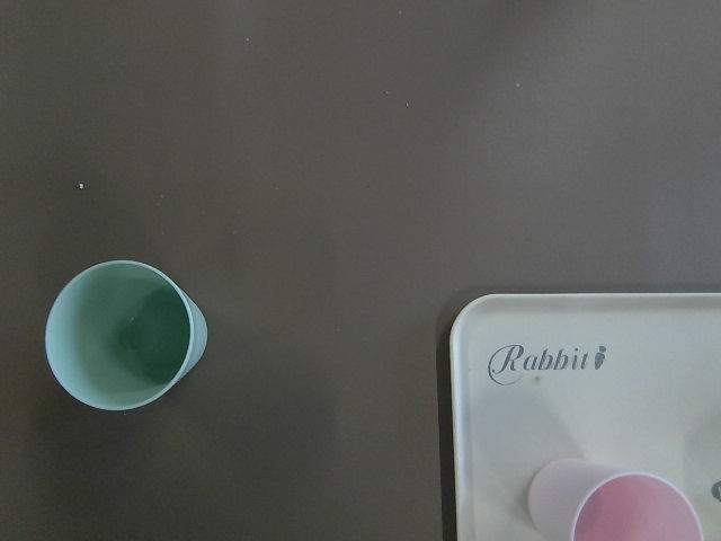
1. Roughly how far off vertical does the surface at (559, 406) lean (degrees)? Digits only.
90
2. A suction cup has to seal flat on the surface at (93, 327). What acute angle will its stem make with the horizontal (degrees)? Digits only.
5
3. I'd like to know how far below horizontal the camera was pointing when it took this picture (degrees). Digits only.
81
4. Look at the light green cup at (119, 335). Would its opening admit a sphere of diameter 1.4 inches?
Yes.
